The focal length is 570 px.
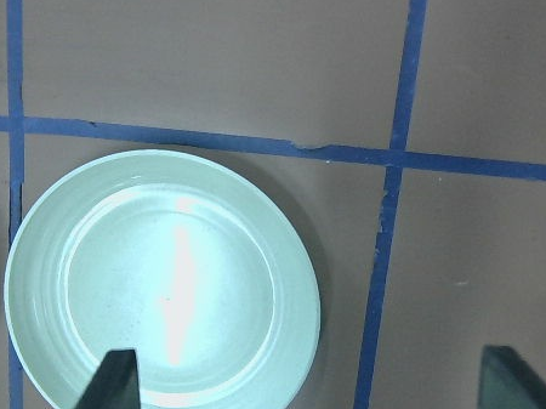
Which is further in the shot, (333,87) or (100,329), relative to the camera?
(100,329)

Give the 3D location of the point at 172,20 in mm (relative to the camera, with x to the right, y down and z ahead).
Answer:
(-60, -110, 341)

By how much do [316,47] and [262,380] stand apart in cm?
20.9

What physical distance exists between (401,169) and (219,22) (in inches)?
5.49

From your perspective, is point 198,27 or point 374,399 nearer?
point 198,27

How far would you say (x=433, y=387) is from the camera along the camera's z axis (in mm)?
368

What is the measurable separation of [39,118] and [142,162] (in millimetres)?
78

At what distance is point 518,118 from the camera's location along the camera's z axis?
13.18 inches

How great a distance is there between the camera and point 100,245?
361 mm

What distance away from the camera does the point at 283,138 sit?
0.35m

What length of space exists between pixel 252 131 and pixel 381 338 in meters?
0.15

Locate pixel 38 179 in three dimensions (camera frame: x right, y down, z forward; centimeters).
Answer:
(-15.1, -1.6, 36.5)

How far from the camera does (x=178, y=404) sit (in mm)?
373

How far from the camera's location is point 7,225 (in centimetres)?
37.2

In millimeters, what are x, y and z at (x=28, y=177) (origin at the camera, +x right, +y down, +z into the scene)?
(-158, -17, 365)

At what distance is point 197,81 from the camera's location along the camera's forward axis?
0.35 metres

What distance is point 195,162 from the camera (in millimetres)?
331

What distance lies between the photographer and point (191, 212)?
0.35 m

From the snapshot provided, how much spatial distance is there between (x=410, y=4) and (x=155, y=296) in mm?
236

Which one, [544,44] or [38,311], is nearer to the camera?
[544,44]

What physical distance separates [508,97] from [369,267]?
0.13m
